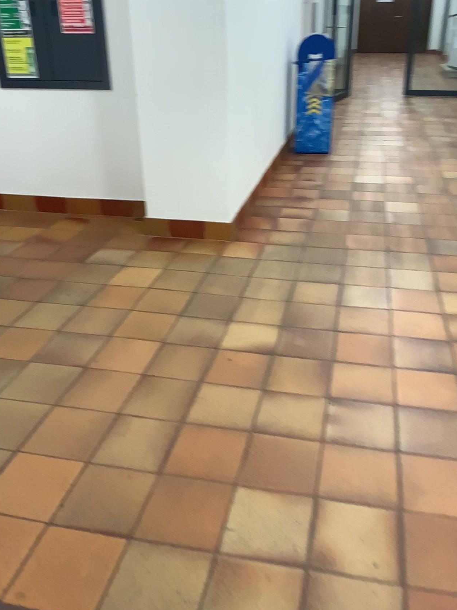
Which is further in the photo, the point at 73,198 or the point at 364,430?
the point at 73,198

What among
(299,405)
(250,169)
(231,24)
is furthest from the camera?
(250,169)

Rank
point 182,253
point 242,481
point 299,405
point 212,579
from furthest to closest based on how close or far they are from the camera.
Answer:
point 182,253
point 299,405
point 242,481
point 212,579

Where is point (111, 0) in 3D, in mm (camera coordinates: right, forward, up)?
(-716, 3486, 1862)

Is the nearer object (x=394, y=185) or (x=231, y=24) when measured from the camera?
(x=231, y=24)

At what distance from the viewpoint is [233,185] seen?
11.8 feet

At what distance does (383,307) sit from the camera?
9.27 ft

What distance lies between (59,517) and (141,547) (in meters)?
0.27

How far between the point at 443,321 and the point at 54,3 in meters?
2.98

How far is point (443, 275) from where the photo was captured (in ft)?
10.3

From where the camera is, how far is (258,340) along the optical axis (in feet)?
8.52

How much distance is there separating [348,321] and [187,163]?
146 cm

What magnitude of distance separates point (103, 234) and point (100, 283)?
30.4 inches

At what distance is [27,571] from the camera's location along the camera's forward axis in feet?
5.14

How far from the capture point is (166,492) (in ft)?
5.91

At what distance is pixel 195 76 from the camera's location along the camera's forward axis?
3.24 meters

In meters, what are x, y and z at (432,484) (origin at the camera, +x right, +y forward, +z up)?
(0.63, 1.81, -0.56)

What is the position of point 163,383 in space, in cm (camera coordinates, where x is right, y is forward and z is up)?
(-26, 231, -31)

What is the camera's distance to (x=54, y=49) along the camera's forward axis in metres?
3.69

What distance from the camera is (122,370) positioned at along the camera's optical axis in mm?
2396

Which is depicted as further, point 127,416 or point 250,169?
point 250,169

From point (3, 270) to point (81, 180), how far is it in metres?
1.03

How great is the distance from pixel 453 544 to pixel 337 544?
1.05 ft
